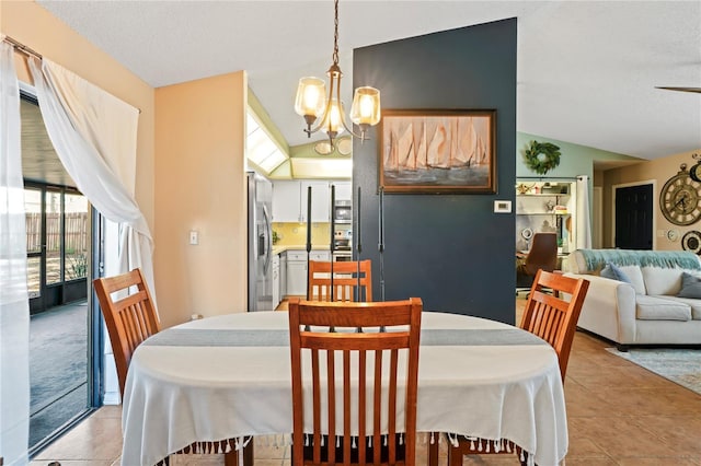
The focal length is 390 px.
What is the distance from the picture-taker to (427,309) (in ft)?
11.1

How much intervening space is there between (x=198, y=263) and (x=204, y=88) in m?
1.39

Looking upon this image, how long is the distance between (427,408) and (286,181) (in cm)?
563

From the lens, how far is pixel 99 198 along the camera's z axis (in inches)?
90.1

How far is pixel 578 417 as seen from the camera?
8.18ft

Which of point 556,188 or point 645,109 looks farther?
point 556,188

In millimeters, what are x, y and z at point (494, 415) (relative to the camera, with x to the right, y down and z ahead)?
(451, 571, 1221)

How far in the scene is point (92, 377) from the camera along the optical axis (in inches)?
102

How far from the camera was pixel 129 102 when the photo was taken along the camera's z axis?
270 cm

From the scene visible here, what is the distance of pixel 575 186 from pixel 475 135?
478cm

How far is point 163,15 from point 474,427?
253cm

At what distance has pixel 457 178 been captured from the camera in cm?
332

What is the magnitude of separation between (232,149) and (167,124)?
1.79 feet

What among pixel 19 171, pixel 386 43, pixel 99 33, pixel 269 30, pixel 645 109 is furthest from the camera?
pixel 645 109

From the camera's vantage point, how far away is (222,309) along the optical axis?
3.13m

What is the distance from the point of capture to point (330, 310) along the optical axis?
1066mm

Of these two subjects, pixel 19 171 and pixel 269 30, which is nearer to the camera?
pixel 19 171

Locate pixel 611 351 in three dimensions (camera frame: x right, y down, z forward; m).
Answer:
(2.51, 1.14, 3.75)

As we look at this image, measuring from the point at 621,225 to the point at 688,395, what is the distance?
18.7ft

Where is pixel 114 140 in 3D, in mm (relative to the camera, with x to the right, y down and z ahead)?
(-1471, -577, 2428)

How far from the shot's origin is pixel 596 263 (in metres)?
4.30

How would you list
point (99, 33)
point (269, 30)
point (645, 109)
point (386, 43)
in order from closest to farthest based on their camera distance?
point (99, 33)
point (269, 30)
point (386, 43)
point (645, 109)

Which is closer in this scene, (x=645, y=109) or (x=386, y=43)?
(x=386, y=43)
